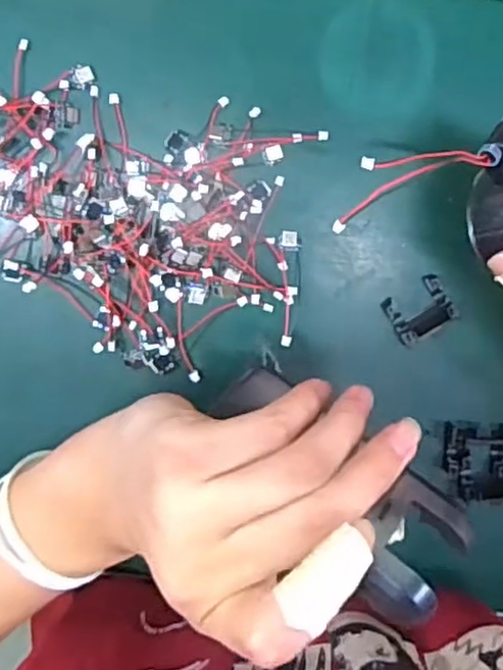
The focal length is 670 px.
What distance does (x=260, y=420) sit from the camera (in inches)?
9.82

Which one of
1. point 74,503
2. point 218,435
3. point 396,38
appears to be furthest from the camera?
point 396,38

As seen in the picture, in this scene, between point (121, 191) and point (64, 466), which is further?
point (121, 191)

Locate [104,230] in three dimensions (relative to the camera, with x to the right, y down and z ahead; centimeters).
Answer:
(-7.6, -5.6, 35.7)

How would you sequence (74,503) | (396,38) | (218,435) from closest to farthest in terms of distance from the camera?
(218,435), (74,503), (396,38)

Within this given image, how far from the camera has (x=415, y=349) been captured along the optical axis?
1.232 feet

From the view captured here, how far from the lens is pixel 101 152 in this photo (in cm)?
35.0

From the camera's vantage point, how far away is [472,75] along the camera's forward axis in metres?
0.352

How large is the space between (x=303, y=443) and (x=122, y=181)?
182 millimetres

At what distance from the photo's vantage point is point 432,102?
355 millimetres

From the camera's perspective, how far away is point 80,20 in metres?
0.343

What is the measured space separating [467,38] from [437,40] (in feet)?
0.059

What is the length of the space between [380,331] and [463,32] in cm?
17.7

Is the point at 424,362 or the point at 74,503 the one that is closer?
the point at 74,503

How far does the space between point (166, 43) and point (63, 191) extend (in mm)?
96

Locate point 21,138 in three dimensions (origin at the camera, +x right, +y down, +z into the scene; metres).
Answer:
(-0.118, -0.103, 0.348)

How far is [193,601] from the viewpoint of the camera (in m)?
0.239

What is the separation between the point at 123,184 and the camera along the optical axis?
355 mm

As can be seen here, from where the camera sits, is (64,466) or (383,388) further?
(383,388)

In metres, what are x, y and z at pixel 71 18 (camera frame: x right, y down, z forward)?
(-0.095, -0.168, 0.343)

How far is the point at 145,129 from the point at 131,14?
0.203 feet

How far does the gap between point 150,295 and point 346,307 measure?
0.107 meters

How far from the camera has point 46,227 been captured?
1.180 feet
